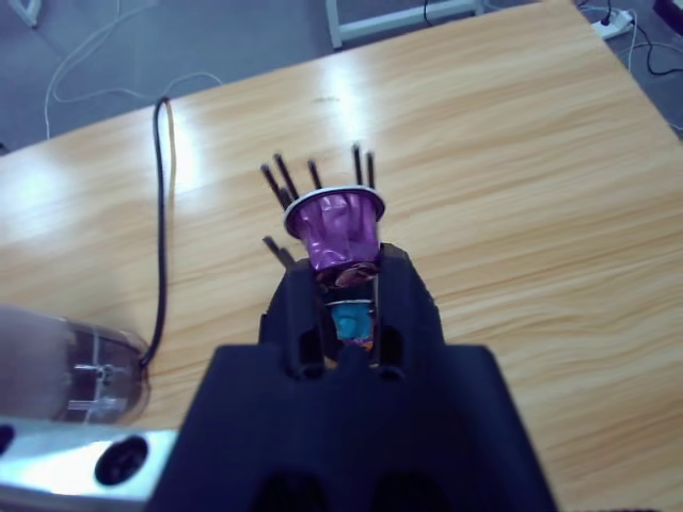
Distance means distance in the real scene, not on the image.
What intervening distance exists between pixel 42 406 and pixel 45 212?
0.319 m

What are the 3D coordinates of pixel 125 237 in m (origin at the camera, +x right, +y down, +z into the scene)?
(-0.266, -0.039, 0.373)

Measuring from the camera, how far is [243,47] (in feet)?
5.418

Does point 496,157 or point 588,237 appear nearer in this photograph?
point 588,237

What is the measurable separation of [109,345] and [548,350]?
15.46 inches

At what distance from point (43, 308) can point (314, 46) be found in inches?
67.60

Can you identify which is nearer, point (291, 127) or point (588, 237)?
point (588, 237)

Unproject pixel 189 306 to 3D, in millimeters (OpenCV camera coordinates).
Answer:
(-171, 38, 336)

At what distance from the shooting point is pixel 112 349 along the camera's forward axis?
11.03 inches

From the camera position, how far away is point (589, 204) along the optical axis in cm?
32.7

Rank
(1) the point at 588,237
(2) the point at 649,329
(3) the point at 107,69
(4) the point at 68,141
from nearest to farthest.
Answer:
(2) the point at 649,329 → (1) the point at 588,237 → (4) the point at 68,141 → (3) the point at 107,69

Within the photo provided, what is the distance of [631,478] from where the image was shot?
0.244 metres

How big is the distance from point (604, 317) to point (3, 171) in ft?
2.544

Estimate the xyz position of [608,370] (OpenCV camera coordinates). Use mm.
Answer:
(225, 87, 273)

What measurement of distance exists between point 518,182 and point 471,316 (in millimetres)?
159

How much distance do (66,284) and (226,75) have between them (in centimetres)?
161.2

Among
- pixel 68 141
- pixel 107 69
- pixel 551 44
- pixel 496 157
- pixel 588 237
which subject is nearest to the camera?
pixel 588 237

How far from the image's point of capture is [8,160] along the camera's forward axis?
44.5cm

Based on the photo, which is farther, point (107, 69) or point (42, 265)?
point (107, 69)

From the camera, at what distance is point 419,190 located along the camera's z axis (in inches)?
13.93

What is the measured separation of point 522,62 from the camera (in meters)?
0.398

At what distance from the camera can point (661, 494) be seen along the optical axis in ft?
0.775

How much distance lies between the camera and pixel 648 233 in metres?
0.310
